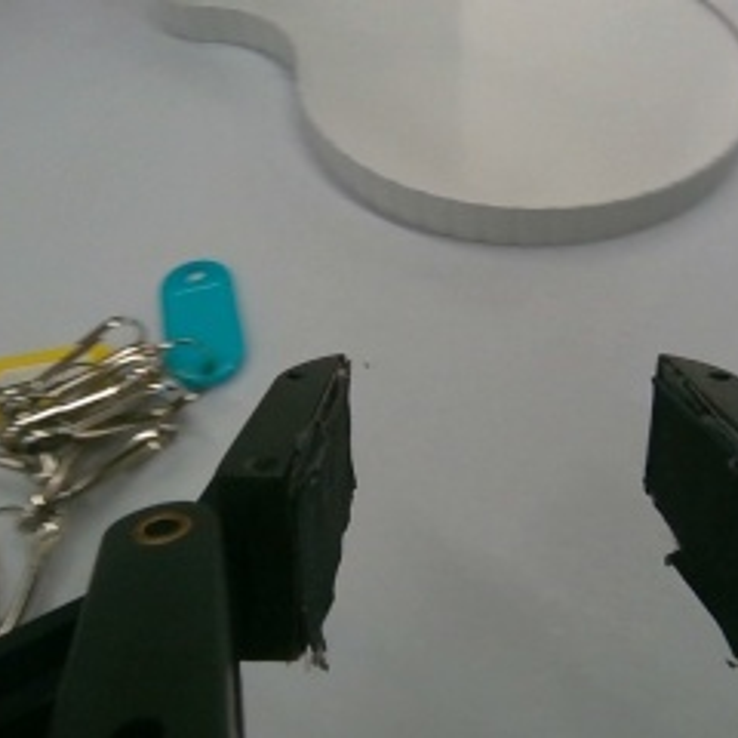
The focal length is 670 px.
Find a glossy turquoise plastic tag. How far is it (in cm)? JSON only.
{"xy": [201, 321], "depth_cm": 19.5}
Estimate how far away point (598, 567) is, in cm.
15.7
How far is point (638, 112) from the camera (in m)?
0.232
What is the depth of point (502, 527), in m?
0.162
